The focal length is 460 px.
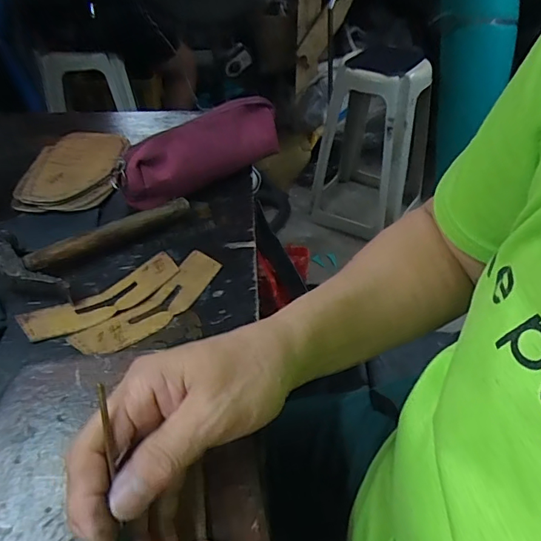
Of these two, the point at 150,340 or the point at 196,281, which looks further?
the point at 196,281

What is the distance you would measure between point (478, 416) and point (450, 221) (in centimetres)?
15.4

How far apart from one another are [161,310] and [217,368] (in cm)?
18.6

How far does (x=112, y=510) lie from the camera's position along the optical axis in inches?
7.97

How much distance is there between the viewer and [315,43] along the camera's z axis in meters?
1.687

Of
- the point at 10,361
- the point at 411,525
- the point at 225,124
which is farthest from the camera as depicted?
the point at 225,124

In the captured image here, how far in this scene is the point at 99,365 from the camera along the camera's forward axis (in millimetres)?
334

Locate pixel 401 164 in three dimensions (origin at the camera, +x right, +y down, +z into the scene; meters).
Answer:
(0.423, -0.341, 1.486)

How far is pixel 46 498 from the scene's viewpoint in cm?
26.4

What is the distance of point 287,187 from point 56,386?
1615mm

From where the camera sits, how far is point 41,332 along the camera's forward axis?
379mm

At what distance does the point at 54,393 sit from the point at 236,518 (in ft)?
0.509

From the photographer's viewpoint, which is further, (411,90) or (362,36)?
(362,36)

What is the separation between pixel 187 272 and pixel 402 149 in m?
1.178

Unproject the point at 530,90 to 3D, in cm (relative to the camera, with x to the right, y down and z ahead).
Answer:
(13.0, -9.0, 23.1)

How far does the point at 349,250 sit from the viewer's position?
1.625m

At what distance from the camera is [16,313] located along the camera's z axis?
1.307 feet

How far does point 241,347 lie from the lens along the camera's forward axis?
0.771 feet

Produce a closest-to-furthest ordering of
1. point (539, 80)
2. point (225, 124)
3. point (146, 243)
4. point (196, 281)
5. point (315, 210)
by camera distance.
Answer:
point (539, 80)
point (196, 281)
point (146, 243)
point (225, 124)
point (315, 210)

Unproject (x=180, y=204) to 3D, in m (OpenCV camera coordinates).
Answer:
(-0.094, -0.069, 0.481)

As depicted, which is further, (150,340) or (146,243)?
(146,243)

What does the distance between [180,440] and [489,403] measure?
13.8cm

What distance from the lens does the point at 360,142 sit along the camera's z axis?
1849 mm
